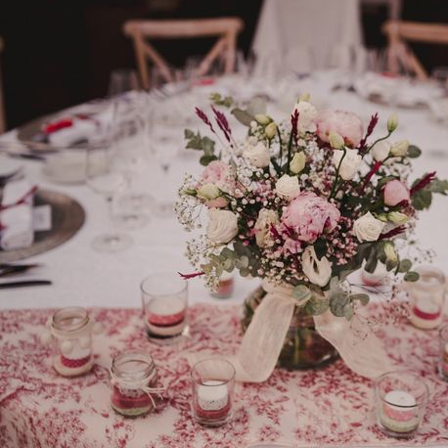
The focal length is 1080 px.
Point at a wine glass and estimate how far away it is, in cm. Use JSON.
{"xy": [107, 188], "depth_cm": 176.2}
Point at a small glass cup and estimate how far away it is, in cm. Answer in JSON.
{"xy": [164, 306], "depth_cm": 152.6}
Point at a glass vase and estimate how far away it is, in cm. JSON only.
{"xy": [295, 338], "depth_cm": 146.7}
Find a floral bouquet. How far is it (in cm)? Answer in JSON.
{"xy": [303, 212], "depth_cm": 127.6}
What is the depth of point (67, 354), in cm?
143.9
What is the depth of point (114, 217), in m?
1.859
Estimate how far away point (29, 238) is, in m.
1.748
